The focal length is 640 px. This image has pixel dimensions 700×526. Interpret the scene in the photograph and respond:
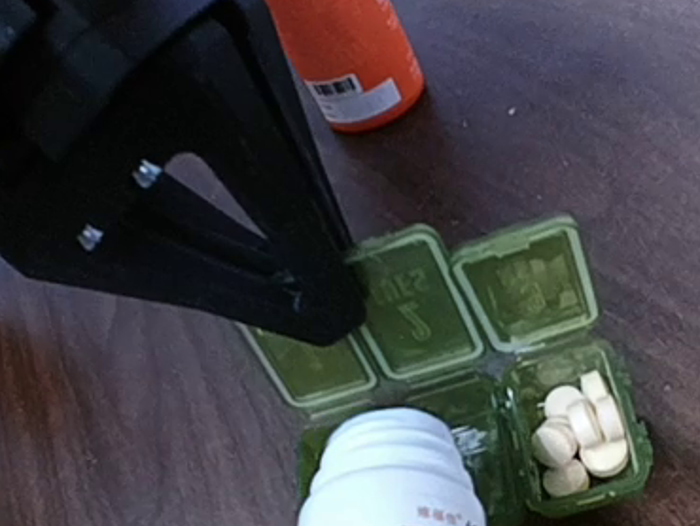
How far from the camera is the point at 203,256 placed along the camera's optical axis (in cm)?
14.2

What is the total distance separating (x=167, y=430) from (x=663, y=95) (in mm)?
234

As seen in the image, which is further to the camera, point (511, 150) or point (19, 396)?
point (19, 396)

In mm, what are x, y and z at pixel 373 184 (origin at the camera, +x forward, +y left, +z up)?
(269, -10, 33)

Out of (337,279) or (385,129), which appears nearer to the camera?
(337,279)

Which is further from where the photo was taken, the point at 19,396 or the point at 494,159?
the point at 19,396

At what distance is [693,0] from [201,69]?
27.2cm

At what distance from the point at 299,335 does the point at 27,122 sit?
0.08 metres

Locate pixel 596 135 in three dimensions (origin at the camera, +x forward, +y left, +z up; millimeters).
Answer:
(234, -95, 51)

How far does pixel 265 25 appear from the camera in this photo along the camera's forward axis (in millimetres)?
138

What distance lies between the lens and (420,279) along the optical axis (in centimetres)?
14.6

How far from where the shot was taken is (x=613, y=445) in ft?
0.42

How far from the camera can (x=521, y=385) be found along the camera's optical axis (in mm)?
141

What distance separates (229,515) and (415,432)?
0.11 metres

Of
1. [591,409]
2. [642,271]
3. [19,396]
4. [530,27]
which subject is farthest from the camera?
[530,27]

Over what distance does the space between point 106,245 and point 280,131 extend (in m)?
0.04

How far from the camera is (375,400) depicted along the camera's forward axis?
0.17m

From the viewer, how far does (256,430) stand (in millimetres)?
207

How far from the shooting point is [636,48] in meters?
0.26

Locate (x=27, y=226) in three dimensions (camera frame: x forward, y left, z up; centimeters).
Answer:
(11.7, 6.4, 0.8)

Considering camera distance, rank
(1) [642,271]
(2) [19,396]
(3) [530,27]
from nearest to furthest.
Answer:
1. (1) [642,271]
2. (2) [19,396]
3. (3) [530,27]

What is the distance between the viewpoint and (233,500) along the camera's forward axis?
0.630 ft

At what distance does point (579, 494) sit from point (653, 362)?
53 millimetres
